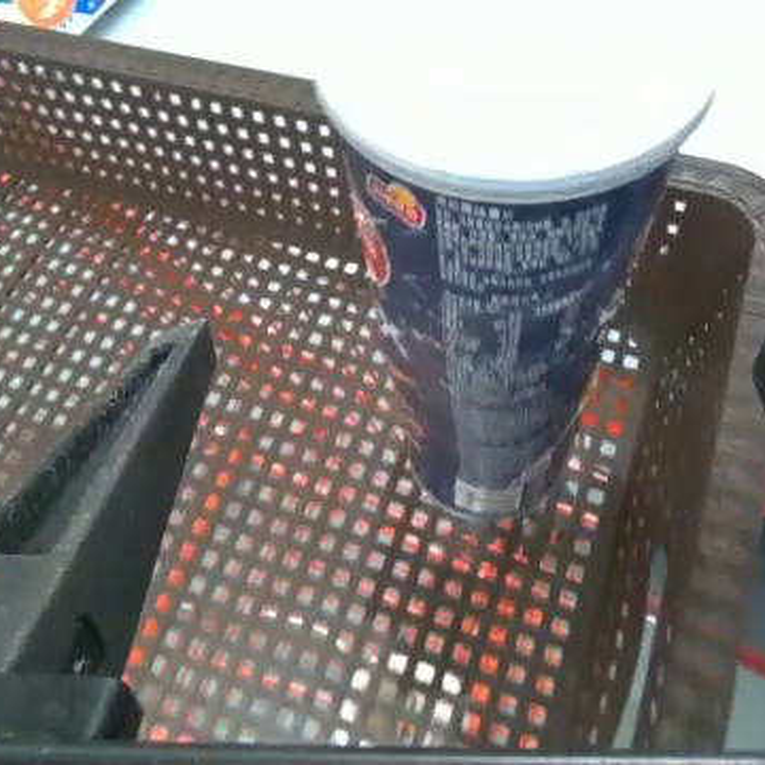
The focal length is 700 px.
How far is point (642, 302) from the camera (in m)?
0.311
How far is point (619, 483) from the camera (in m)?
0.296
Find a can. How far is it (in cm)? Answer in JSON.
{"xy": [502, 215], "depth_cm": 12.5}
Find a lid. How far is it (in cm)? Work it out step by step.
Pixel: (511, 103)
Edge pixels: (321, 100), (710, 100)
Size in pixels = 710 - 321 = 389 px
Real size ≈ 6.9 cm
Depth = focal length · real size / size in pixels = 700 · 6.9 / 389 = 12.4 cm
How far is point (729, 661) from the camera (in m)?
0.200
